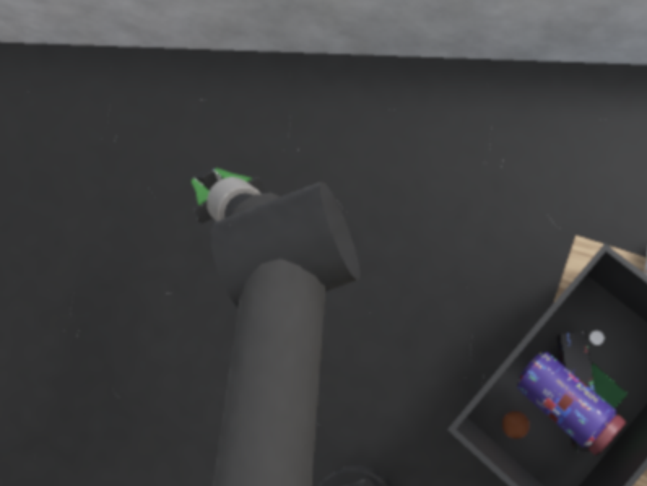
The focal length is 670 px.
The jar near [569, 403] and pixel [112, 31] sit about 98.9 cm from each other.
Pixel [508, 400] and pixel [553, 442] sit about 8.9 cm from each other.
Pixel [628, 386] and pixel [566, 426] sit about 17.3 cm from each other.
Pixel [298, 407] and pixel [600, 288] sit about 60.7 cm from each other.
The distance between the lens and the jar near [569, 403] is 84.0 cm.
